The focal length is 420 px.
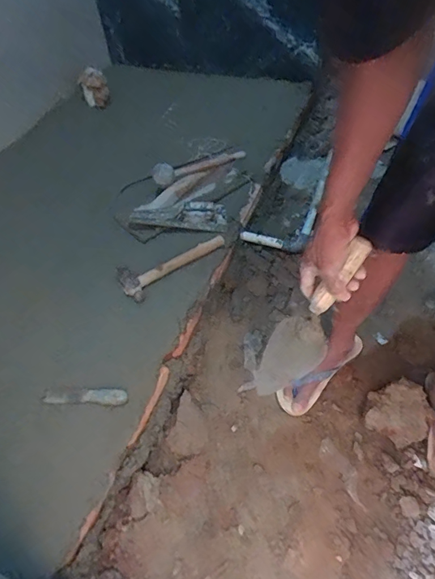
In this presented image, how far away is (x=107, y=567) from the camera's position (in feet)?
2.54

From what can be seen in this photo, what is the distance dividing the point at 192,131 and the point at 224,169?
0.886 feet

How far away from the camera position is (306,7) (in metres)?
1.69

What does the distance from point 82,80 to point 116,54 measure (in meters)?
0.24

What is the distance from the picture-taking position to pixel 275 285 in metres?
1.17

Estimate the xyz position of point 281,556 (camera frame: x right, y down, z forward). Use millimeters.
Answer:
(119, 500, 789)

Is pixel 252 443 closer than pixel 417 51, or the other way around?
pixel 417 51

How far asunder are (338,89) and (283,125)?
0.36 meters

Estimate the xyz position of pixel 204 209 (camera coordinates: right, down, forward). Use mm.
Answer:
(-40, -239, 1257)

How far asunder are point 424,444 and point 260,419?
344 millimetres

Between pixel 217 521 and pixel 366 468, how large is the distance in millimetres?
321

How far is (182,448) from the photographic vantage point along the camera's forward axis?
0.89 m

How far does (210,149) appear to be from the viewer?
4.773 ft

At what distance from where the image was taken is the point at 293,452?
88.6cm

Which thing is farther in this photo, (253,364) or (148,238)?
(148,238)

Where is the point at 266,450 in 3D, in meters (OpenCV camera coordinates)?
(0.104, 0.342, 0.892)

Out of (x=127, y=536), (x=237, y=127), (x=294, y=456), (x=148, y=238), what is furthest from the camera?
(x=237, y=127)

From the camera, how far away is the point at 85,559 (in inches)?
31.12

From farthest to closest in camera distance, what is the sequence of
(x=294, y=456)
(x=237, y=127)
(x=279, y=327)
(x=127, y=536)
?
1. (x=237, y=127)
2. (x=294, y=456)
3. (x=127, y=536)
4. (x=279, y=327)

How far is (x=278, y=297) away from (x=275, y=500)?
504 millimetres

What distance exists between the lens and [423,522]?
2.650 feet

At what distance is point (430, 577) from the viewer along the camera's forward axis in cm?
75.7

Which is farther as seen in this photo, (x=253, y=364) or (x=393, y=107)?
(x=253, y=364)
